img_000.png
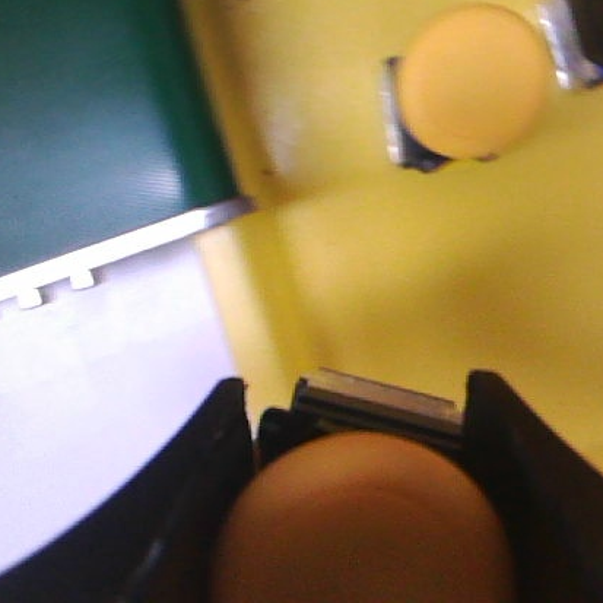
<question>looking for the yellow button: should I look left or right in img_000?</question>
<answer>Right.</answer>
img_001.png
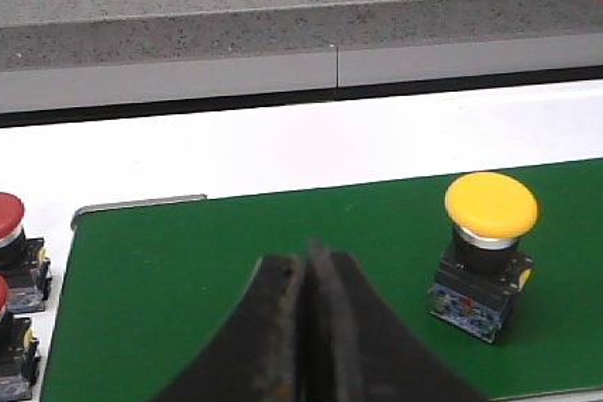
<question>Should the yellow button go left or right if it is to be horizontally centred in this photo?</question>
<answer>Left.</answer>
